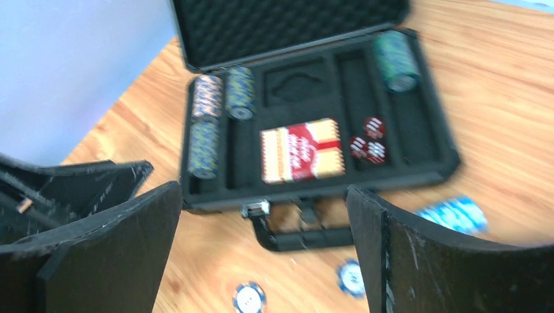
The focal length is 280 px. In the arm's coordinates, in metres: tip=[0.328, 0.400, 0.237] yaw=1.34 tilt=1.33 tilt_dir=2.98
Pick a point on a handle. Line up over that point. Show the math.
Handle: pixel (294, 235)
Going straight down, the gripper lands at: (315, 241)
Offset right in the picture ≈ -0.023 m
Offset up in the picture ≈ 0.008 m
Picture right, in the arm's axes = (cos(yaw), sin(yaw)) = (cos(1.34), sin(1.34)) = (0.229, 0.973)
Picture up, in the arm's axes = (-sin(yaw), cos(yaw)) = (-0.973, 0.229)
Move = offset right * picture right + offset up * picture up = -0.023 * (0.229, 0.973) + 0.008 * (-0.973, 0.229) = (-0.013, -0.021) m
New position = tip + move = (0.328, 0.400) + (-0.013, -0.021) = (0.315, 0.379) m
Length of the move = sqrt((-0.013)^2 + (-0.021)^2) = 0.025 m
Lined up to begin with (within 0.02 m)? 0.025 >= 0.02, so no
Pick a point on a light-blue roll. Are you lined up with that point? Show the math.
Light-blue roll: pixel (453, 215)
Going straight down, the gripper lands at: (315, 241)
Offset right in the picture ≈ 0.144 m
Offset up in the picture ≈ 0.017 m
Picture right, in the arm's axes = (cos(yaw), sin(yaw)) = (cos(1.34), sin(1.34)) = (0.229, 0.973)
Picture up, in the arm's axes = (-sin(yaw), cos(yaw)) = (-0.973, 0.229)
Move = offset right * picture right + offset up * picture up = 0.144 * (0.229, 0.973) + 0.017 * (-0.973, 0.229) = (0.016, 0.144) m
New position = tip + move = (0.328, 0.400) + (0.016, 0.144) = (0.344, 0.544) m
Length of the move = sqrt(0.016^2 + 0.144^2) = 0.145 m
Lined up (within 0.02 m)? 0.145 >= 0.02, so no
